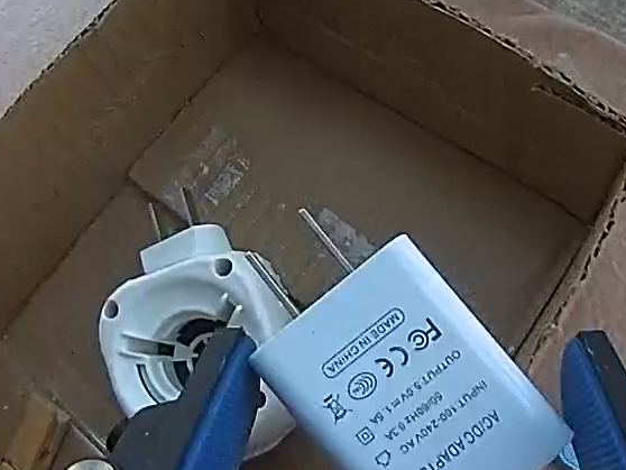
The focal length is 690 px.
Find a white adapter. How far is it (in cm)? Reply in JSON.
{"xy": [388, 370], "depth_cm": 10.7}
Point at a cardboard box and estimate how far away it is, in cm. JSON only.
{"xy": [269, 77], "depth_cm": 26.5}
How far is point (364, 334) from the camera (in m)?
0.109
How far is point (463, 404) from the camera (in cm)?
10.5
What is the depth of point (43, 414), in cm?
19.5
